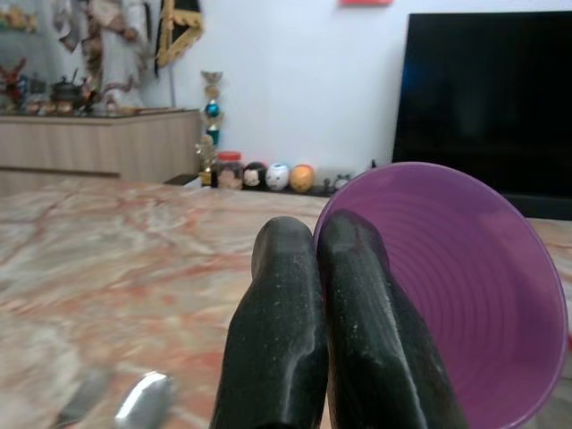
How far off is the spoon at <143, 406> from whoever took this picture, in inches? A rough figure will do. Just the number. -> 11
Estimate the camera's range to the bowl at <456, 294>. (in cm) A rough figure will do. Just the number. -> 12
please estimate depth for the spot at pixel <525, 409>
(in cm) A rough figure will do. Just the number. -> 8
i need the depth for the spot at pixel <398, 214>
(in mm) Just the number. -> 123
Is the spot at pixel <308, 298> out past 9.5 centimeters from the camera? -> No.
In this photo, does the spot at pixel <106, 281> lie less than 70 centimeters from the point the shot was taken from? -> Yes.
